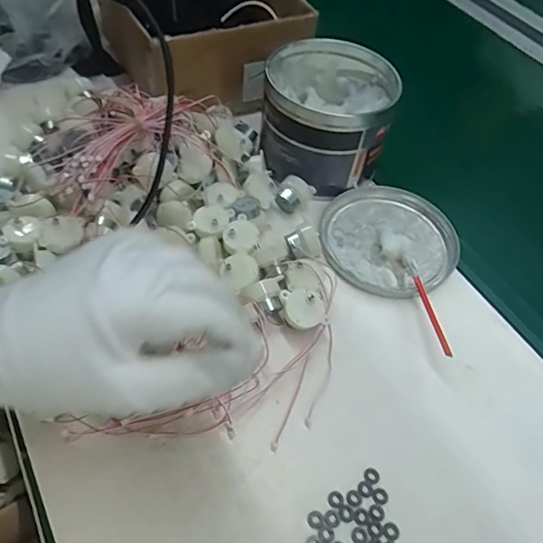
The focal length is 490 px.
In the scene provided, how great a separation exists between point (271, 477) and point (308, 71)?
40.1 cm

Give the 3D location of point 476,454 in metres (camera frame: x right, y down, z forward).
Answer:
(0.149, 0.133, 0.353)

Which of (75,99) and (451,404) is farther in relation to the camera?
(75,99)

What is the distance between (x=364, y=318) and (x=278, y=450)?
0.135 metres

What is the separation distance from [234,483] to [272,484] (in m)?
0.026

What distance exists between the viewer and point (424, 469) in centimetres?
34.3

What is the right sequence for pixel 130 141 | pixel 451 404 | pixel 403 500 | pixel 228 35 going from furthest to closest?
pixel 228 35
pixel 130 141
pixel 451 404
pixel 403 500

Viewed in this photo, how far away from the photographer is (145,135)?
1.423ft

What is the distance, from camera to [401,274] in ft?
1.459

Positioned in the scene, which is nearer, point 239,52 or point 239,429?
point 239,429

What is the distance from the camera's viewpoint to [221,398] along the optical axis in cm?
35.0

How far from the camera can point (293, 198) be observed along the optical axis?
46.8 cm

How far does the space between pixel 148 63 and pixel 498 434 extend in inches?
21.48

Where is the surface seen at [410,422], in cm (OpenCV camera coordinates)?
(10.4, 11.3, 36.5)

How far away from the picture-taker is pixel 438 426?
36.4 centimetres

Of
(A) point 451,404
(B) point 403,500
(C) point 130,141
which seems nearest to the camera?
(B) point 403,500

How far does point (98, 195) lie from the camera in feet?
1.362

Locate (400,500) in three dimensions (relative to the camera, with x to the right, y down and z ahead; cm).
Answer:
(8.8, 15.5, 32.8)

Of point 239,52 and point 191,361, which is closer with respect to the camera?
point 191,361

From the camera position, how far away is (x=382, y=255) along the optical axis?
1.493 feet

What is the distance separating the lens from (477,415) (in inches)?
14.60

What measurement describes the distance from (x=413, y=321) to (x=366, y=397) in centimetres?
8.5

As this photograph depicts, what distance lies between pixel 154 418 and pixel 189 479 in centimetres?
4.7
